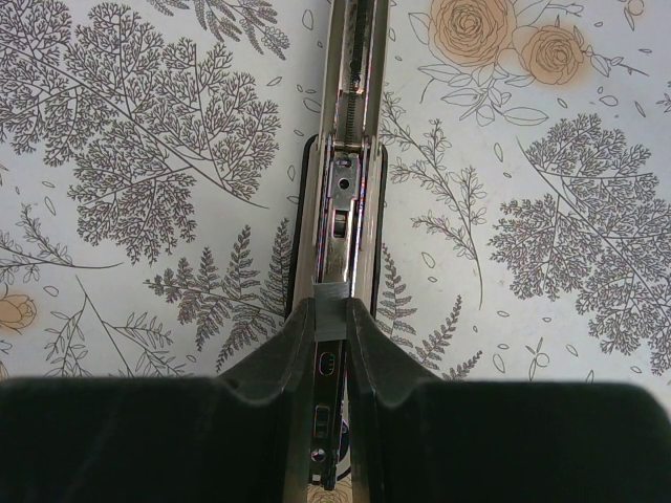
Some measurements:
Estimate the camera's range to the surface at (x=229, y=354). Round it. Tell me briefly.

It's roughly 19 centimetres from the lens.

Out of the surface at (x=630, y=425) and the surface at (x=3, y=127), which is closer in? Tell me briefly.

Should be the surface at (x=630, y=425).

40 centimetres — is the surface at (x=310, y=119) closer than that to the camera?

yes

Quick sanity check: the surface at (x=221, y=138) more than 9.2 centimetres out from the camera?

yes

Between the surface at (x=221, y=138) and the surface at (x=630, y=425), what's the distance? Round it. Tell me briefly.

18 centimetres

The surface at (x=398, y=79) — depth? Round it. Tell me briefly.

It's about 19 centimetres away.

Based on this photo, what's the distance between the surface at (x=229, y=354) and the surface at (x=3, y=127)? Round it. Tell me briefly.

~15 centimetres

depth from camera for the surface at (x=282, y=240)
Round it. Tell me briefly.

Roughly 19 centimetres from the viewpoint.

